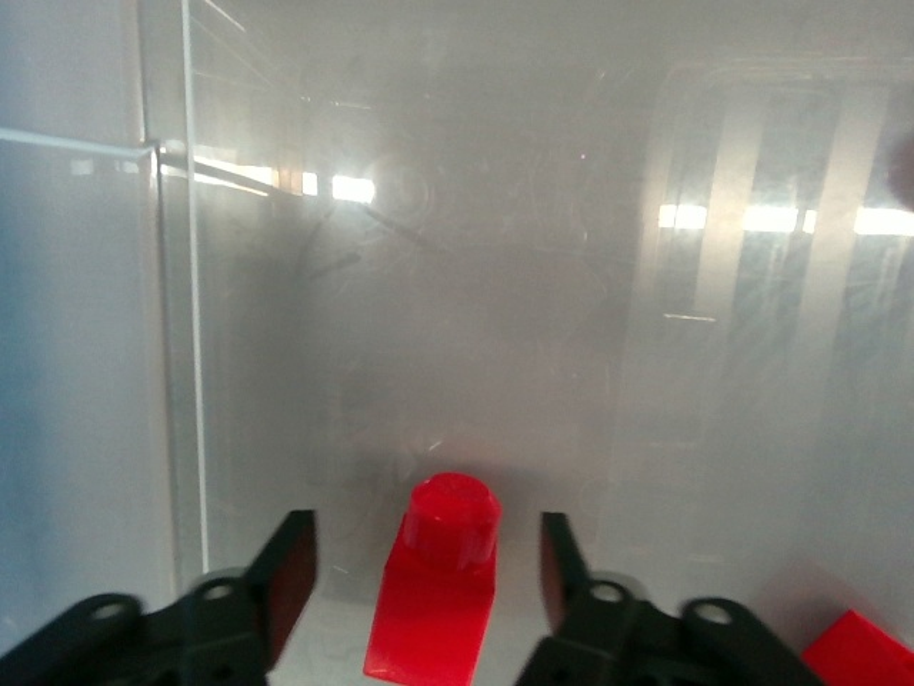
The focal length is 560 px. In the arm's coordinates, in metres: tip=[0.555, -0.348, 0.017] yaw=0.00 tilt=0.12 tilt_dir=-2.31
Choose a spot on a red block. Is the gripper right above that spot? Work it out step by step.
Red block: pixel (854, 653)
Spot straight below the gripper: (426, 558)
Gap right in the picture ≈ 0.129 m
Gap up in the picture ≈ -0.032 m
Picture right, in the arm's axes = (cos(yaw), sin(yaw)) = (cos(0.00), sin(0.00)) = (1.000, 0.000)
Picture up, in the arm's axes = (-sin(yaw), cos(yaw)) = (0.000, 1.000)
Move = gap right × picture right + gap up × picture up = 0.129 × (1.000, 0.000) + (-0.032) × (0.000, 1.000) = (0.129, -0.032) m
Goal = tip + move = (0.555, -0.348) + (0.129, -0.032) = (0.684, -0.380) m
Distance to move = √(0.129² + (-0.032)²) = 0.133 m
Lined up (within 0.02 m)? 0.133 ≥ 0.02, so no
